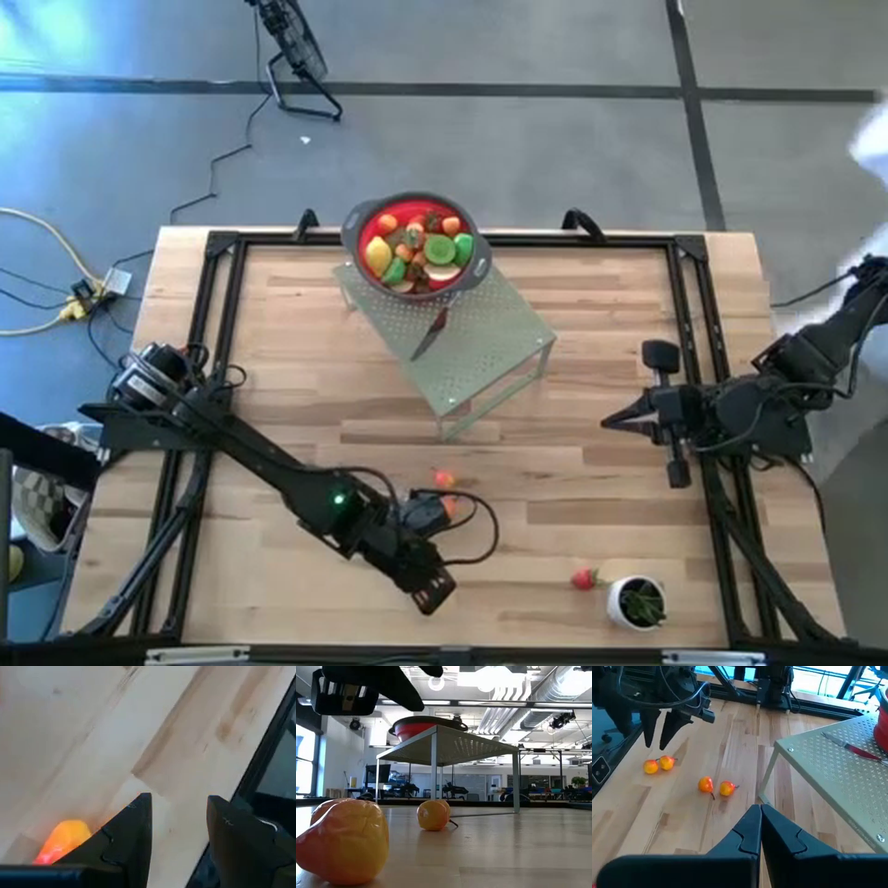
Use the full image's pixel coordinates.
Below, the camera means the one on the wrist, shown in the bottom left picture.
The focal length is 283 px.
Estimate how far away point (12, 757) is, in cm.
16.4
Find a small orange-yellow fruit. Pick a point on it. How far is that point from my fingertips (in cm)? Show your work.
Where the fingertips would meet: at (178, 809), depth ≈ 11.0 cm
Small orange-yellow fruit: at (61, 840), depth ≈ 15.8 cm
Ahead = object depth - fingertip depth = 15.8 - 11.0 = 4.8 cm
Right of the fingertips ≈ -6.1 cm
Down from the fingertips ≈ 2.6 cm
Distance = √(ahead² + right² + down²) = √(4.8² + (-6.1)² + 2.6²) = 8.2 cm
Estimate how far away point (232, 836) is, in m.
0.078
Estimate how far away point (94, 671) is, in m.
0.187
